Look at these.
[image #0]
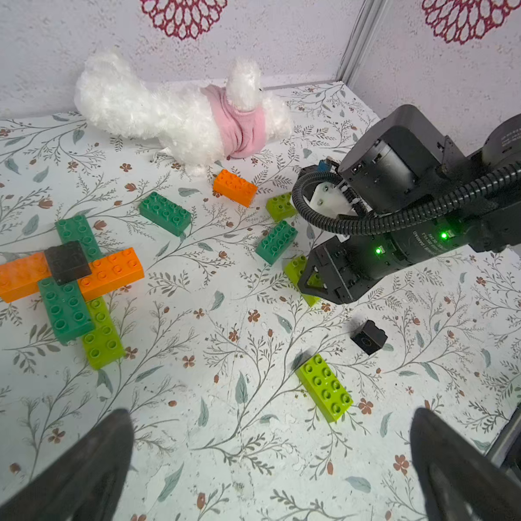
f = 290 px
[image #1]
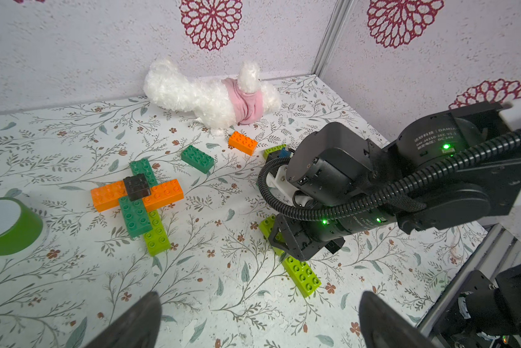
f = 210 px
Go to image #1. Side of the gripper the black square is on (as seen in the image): left
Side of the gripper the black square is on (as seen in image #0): right
